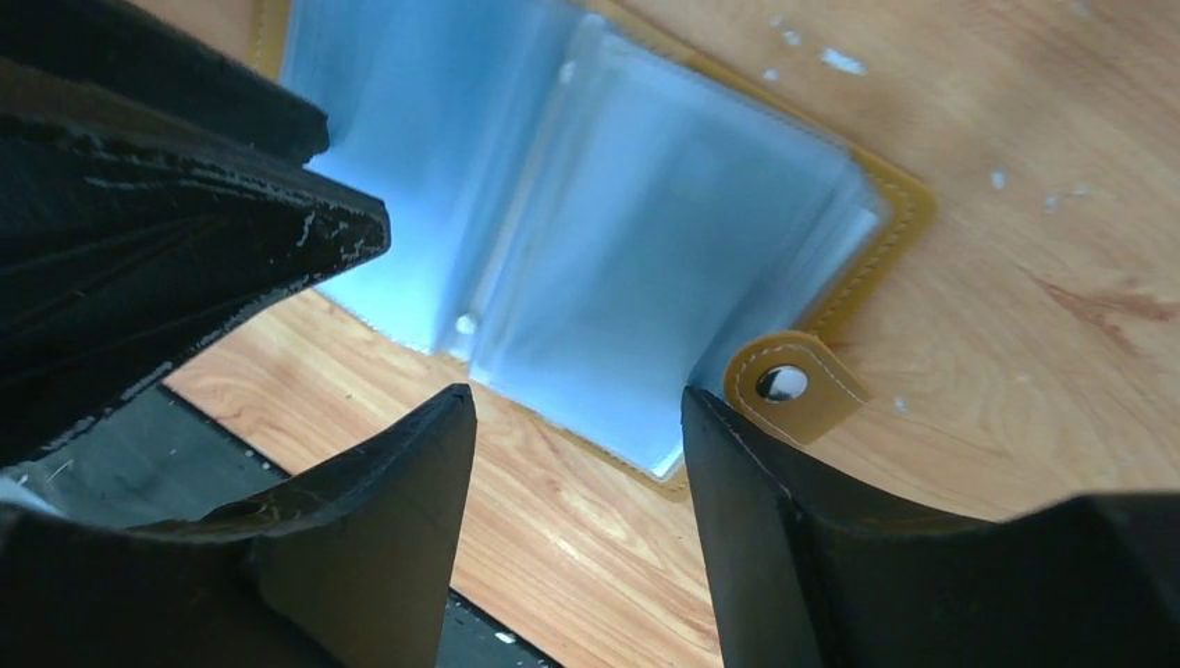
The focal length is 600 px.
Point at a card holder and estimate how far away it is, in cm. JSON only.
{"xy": [644, 221], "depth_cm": 13.6}
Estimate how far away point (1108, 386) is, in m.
0.125
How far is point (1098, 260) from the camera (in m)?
0.116
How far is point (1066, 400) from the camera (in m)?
0.129
